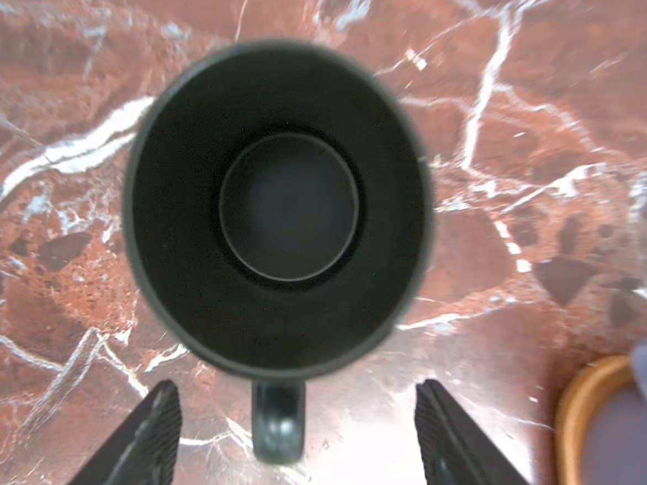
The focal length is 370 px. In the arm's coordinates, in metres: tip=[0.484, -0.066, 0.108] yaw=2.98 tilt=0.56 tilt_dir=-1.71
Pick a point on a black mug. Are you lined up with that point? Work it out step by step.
Black mug: at (280, 195)
Where the gripper would land: (295, 379)
Error right in the picture ≈ -0.007 m
Error up in the picture ≈ 0.058 m
Picture right, in the arm's axes = (cos(yaw), sin(yaw)) = (cos(2.98), sin(2.98)) = (-0.987, 0.161)
Picture up, in the arm's axes = (-sin(yaw), cos(yaw)) = (-0.161, -0.987)
Move = error right × picture right + error up × picture up = -0.007 × (-0.987, 0.161) + 0.058 × (-0.161, -0.987) = (-0.002, -0.058) m
Goal = tip + move = (0.484, -0.066) + (-0.002, -0.058) = (0.482, -0.124) m
Length of the move = √((-0.002)² + (-0.058)²) = 0.058 m
Lined up (within 0.02 m)? 0.058 ≥ 0.02, so no
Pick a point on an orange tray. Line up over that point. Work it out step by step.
Orange tray: at (593, 380)
Where the gripper would land: (295, 379)
Error right in the picture ≈ 0.139 m
Error up in the picture ≈ -0.025 m
Picture right, in the arm's axes = (cos(yaw), sin(yaw)) = (cos(2.98), sin(2.98)) = (-0.987, 0.161)
Picture up, in the arm's axes = (-sin(yaw), cos(yaw)) = (-0.161, -0.987)
Move = error right × picture right + error up × picture up = 0.139 × (-0.987, 0.161) + (-0.025) × (-0.161, -0.987) = (-0.133, 0.047) m
Goal = tip + move = (0.484, -0.066) + (-0.133, 0.047) = (0.351, -0.019) m
Length of the move = √((-0.133)² + 0.047²) = 0.141 m
Lined up before moving (within 0.02 m)? 0.141 ≥ 0.02, so no
